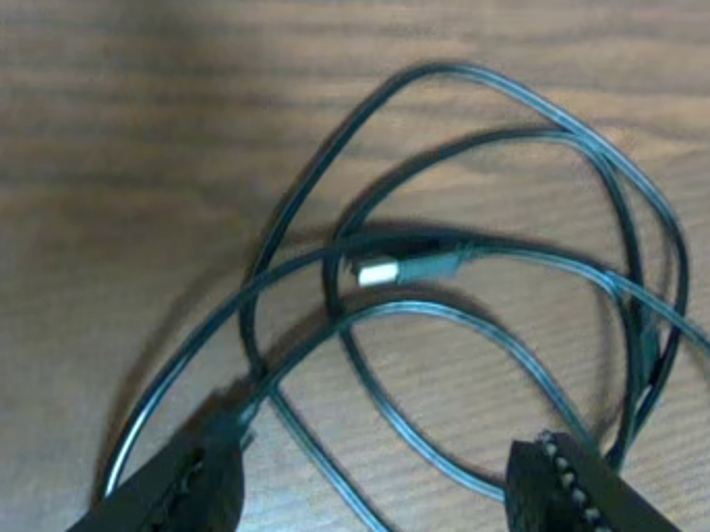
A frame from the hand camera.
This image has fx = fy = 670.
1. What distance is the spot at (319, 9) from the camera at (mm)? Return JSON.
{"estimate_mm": 230}
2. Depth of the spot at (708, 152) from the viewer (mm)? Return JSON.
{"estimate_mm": 274}
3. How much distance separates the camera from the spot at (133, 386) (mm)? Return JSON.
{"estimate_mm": 194}
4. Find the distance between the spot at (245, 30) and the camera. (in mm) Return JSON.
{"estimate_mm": 221}
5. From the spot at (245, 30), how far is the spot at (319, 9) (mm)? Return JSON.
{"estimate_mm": 28}
